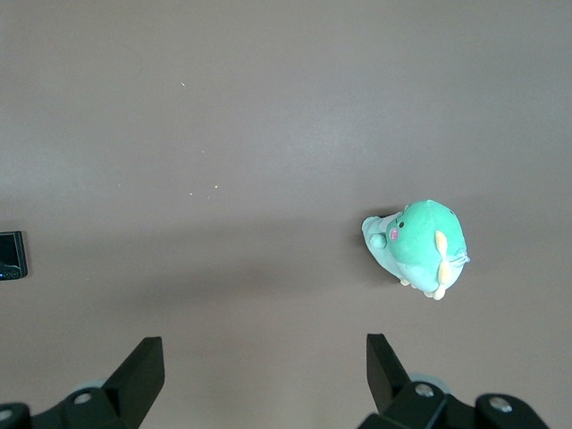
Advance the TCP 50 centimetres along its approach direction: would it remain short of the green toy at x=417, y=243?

no

